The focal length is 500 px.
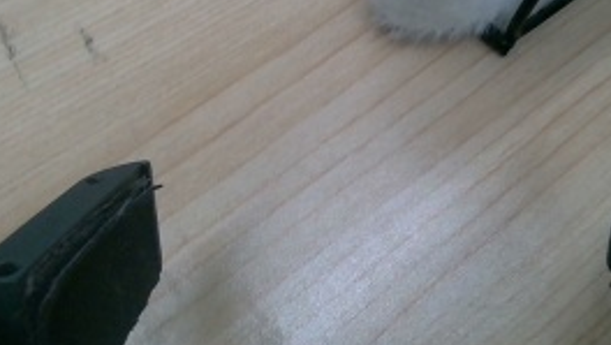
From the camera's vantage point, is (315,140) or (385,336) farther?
(315,140)

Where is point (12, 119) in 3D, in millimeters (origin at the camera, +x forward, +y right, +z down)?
(141, -81, -15)

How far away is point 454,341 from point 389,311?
0.015 metres

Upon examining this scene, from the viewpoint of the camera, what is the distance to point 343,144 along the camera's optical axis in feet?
0.415

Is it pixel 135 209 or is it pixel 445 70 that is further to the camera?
pixel 445 70

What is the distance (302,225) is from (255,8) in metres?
0.069

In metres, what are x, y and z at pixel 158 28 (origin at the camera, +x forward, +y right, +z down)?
(0.148, -0.043, -0.043)

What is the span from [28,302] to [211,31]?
0.104 metres

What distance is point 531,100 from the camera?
12.5 centimetres

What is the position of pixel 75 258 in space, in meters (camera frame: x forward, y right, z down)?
(0.067, -0.030, 0.011)

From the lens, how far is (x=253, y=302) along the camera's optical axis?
0.114m

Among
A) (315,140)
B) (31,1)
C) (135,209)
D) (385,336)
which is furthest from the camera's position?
(31,1)

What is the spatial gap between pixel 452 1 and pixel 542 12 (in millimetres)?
32

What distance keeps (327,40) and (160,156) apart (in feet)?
0.182

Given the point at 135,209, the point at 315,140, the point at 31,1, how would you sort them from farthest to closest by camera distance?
the point at 31,1
the point at 315,140
the point at 135,209

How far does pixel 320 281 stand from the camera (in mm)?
114

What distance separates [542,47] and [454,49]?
24 mm

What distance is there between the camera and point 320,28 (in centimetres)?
14.2

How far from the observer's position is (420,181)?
0.120 meters

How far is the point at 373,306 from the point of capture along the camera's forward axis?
0.110 meters

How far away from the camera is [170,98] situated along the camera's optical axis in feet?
0.453

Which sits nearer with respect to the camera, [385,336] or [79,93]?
[385,336]

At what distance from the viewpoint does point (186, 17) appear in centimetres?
14.9
